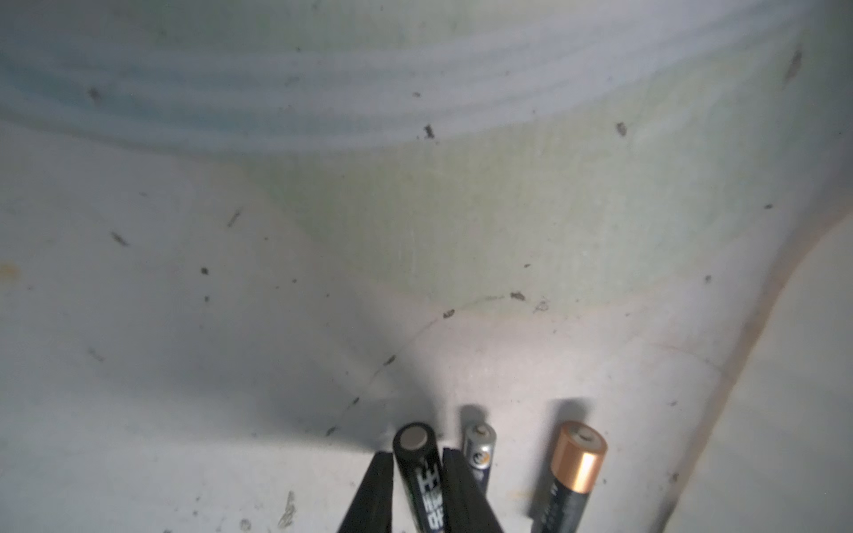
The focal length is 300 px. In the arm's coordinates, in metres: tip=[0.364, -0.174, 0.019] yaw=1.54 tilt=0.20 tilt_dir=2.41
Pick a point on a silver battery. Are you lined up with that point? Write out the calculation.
Silver battery: pixel (479, 449)
Spot straight below the gripper: (417, 453)
Gap right in the image: about 0.021 m
Gap up in the image: about -0.001 m
Image right, in the arm's axes = (cos(yaw), sin(yaw)) = (cos(1.54), sin(1.54)) = (0.031, 1.000)
Image up, in the arm's axes = (-sin(yaw), cos(yaw)) = (-1.000, 0.031)
Move = gap right * image right + gap up * image up = 0.021 * (0.031, 1.000) + (-0.001) * (-1.000, 0.031) = (0.002, 0.021) m
Target = tip + move = (0.364, -0.174) + (0.002, 0.021) = (0.366, -0.153) m
Distance to move = sqrt(0.002^2 + 0.021^2) = 0.021 m
Lined up (within 0.02 m)? 0.021 >= 0.02, so no
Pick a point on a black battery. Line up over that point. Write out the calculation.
Black battery: pixel (420, 479)
Spot straight below the gripper: (417, 453)
Gap right in the image: about 0.000 m
Gap up in the image: about -0.002 m
Image right, in the arm's axes = (cos(yaw), sin(yaw)) = (cos(1.54), sin(1.54)) = (0.031, 1.000)
Image up, in the arm's axes = (-sin(yaw), cos(yaw)) = (-1.000, 0.031)
Move = gap right * image right + gap up * image up = 0.000 * (0.031, 1.000) + (-0.002) * (-1.000, 0.031) = (0.002, 0.000) m
Target = tip + move = (0.364, -0.174) + (0.002, 0.000) = (0.366, -0.174) m
Distance to move = sqrt(0.002^2 + 0.000^2) = 0.002 m
Already lined up (within 0.02 m)? 0.002 < 0.02, so yes
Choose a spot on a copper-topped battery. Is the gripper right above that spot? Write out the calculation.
Copper-topped battery: pixel (577, 461)
Spot straight below the gripper: (417, 453)
Gap right in the image: about 0.053 m
Gap up in the image: about -0.005 m
Image right, in the arm's axes = (cos(yaw), sin(yaw)) = (cos(1.54), sin(1.54)) = (0.031, 1.000)
Image up, in the arm's axes = (-sin(yaw), cos(yaw)) = (-1.000, 0.031)
Move = gap right * image right + gap up * image up = 0.053 * (0.031, 1.000) + (-0.005) * (-1.000, 0.031) = (0.007, 0.053) m
Target = tip + move = (0.364, -0.174) + (0.007, 0.053) = (0.371, -0.121) m
Distance to move = sqrt(0.007^2 + 0.053^2) = 0.053 m
Lined up (within 0.02 m)? 0.053 >= 0.02, so no
